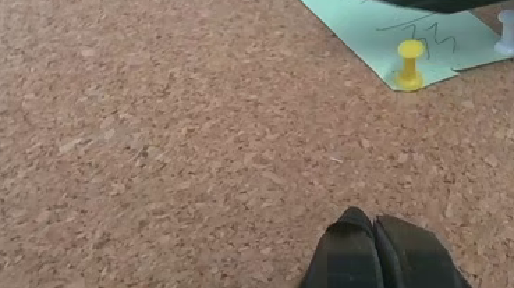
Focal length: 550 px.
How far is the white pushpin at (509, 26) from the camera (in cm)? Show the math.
Real span ≈ 1.4 cm
Edge pixels: (509, 9), (509, 56)
Apparent span = 56 - 9 = 47 px
Depth = focal length * real span / apparent span = 550 * 1.4 / 47 = 16.4 cm
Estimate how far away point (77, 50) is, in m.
0.144
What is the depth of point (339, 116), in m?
0.137
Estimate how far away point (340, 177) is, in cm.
12.3
